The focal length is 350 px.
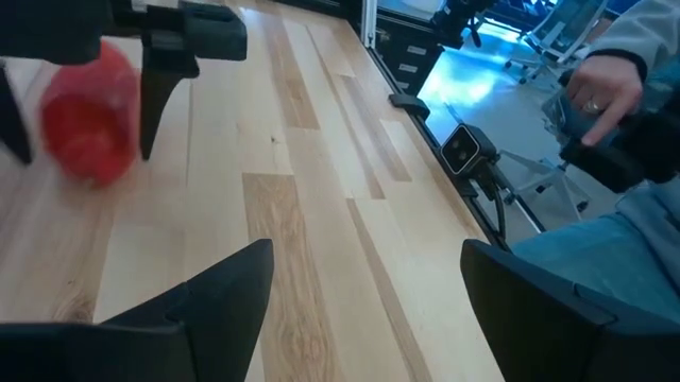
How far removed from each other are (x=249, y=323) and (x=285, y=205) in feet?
0.665

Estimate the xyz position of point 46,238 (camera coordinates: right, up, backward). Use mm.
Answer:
(-177, -26, -204)

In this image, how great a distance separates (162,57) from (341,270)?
0.179m

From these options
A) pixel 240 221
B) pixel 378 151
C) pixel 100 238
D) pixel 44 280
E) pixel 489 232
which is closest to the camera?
pixel 44 280

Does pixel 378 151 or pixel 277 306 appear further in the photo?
pixel 378 151

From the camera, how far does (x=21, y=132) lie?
194 mm

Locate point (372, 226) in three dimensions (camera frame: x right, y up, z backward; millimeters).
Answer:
(26, -28, -300)

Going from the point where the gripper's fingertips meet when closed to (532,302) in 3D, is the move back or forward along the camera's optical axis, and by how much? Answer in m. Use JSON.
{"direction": "back", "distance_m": 0.036}

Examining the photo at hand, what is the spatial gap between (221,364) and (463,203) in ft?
1.109

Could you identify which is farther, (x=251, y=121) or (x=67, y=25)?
(x=251, y=121)

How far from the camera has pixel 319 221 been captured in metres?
0.284

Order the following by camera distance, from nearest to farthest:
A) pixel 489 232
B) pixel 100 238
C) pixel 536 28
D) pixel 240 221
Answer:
pixel 100 238 → pixel 240 221 → pixel 489 232 → pixel 536 28

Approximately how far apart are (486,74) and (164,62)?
3693 millimetres

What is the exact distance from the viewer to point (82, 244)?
0.683ft

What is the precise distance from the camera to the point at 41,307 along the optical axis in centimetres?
17.9

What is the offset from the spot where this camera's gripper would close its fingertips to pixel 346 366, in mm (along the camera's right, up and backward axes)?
(-7, -86, -100)

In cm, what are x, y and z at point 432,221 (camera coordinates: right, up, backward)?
(8.7, -2.6, -33.2)

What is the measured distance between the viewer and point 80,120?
206 mm

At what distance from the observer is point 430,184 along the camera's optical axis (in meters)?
0.373

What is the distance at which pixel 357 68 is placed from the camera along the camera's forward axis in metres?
0.520

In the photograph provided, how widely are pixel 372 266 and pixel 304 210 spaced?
2.84 inches

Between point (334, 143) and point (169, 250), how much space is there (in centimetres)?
19.9

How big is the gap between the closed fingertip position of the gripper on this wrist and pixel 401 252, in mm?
187

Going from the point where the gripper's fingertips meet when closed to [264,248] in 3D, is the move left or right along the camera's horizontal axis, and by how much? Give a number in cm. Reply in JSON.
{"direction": "left", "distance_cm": 3.2}

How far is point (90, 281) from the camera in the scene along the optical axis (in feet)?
0.640

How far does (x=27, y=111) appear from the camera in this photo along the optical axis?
0.864 feet
